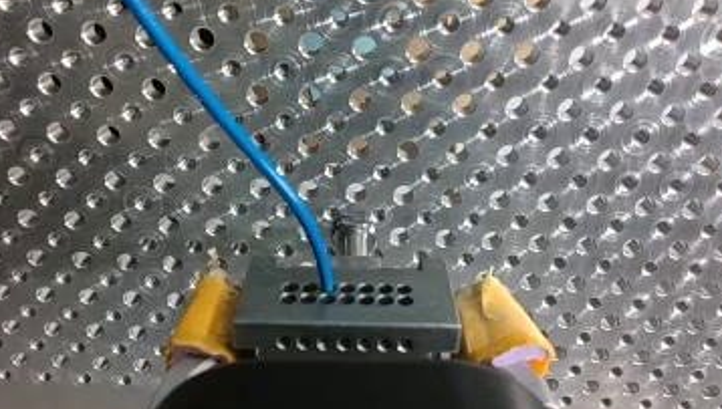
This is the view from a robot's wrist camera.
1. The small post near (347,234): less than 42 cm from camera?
yes
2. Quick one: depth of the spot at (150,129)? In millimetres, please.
roughly 242 mm
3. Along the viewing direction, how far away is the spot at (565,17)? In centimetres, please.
roughly 22.3 cm
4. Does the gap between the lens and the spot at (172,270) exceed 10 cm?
yes
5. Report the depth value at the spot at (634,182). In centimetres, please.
roughly 25.4 cm
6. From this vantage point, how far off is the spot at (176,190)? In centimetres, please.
roughly 25.5 cm
